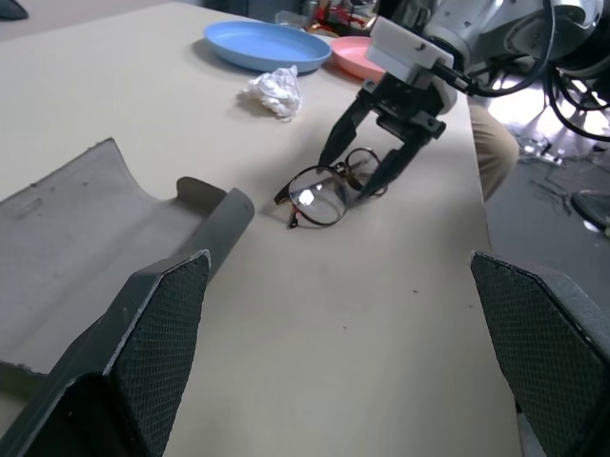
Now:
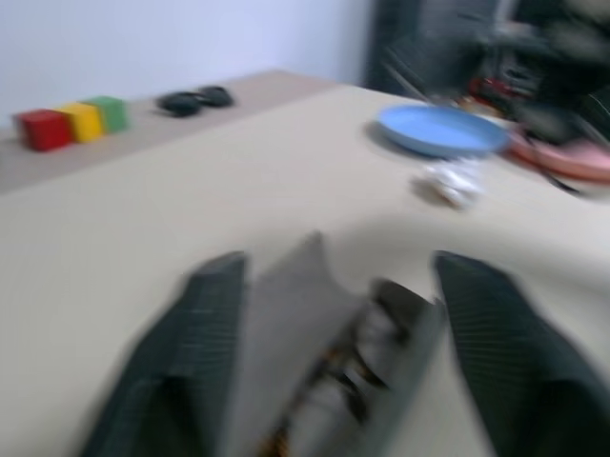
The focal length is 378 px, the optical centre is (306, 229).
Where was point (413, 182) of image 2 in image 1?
[239, 96]
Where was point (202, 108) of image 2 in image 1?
out of view
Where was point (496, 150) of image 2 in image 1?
[322, 65]
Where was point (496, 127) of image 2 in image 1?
[323, 42]
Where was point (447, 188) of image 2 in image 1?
[269, 98]
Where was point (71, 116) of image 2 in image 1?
out of view
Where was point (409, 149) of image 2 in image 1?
[237, 66]
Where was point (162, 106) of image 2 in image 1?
out of view
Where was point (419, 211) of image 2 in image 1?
[243, 123]
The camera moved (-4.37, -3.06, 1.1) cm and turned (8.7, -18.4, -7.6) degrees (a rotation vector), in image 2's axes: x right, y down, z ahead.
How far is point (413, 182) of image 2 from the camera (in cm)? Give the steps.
Match in image 1: (239, 96)
Lens distortion: small
Corrected for the turn = (239, 96) rotated by (-8.7, 18.4, 7.6) degrees = (375, 158)
Disparity in x = 375 − 413 = -38 px
Pixels from centre = 375 − 306 = 69 px
Depth = (focal length × move right − pixels from centre × move ahead) ÷ disparity = (378 × (-4.37) − 69 × 1.1) ÷ (-38) = (-1651.86 − 75.9) ÷ (-38) = -1727.76 ÷ (-38) = 45.5 cm
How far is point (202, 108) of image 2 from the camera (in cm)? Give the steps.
Match in image 1: out of view, so can't triangulate
Estimated depth ≈ 65.0 cm
